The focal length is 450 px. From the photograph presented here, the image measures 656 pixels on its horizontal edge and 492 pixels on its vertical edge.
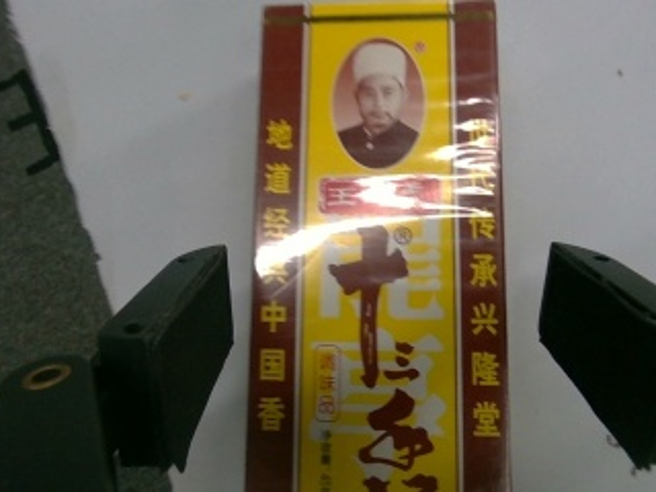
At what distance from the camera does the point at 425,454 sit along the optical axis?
0.097 meters

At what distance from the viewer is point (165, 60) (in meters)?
0.142

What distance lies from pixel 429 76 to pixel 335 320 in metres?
0.063

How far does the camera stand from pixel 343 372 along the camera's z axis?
0.100 metres

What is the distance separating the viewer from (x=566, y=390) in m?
0.119

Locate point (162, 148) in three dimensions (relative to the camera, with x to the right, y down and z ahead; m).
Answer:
(-0.051, -0.030, 0.138)

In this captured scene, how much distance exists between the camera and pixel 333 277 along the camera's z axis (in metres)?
0.103

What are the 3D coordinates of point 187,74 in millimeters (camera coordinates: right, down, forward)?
(-44, -54, 140)

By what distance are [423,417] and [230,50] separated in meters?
0.120

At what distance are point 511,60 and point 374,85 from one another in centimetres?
5.1

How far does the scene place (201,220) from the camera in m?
0.134

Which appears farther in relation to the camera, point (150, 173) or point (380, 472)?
point (150, 173)

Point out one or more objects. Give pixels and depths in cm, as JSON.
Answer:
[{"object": "box", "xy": [382, 154], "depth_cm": 10.6}]

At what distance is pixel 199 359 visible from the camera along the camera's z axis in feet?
0.263

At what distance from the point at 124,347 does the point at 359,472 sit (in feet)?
0.200

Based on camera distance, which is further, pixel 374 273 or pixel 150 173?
pixel 150 173

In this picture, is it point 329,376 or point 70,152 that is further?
point 70,152

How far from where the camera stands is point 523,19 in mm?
133
